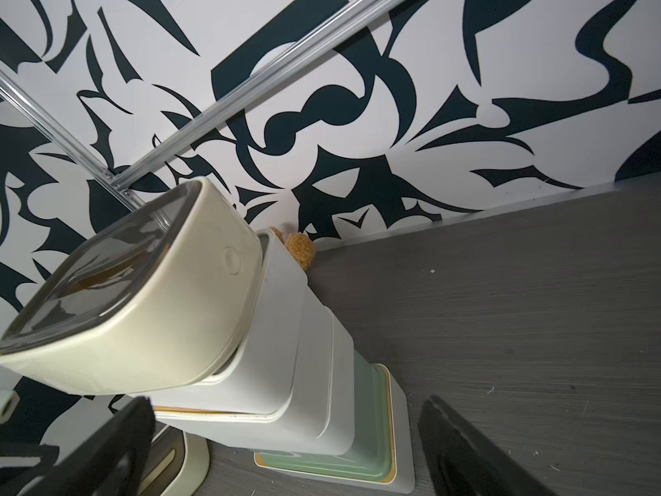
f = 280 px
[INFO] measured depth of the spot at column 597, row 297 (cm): 44.0
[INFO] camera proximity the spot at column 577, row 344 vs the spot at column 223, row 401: spot at column 223, row 401
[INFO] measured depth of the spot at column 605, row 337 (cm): 41.0
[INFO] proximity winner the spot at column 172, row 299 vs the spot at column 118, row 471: spot at column 118, row 471
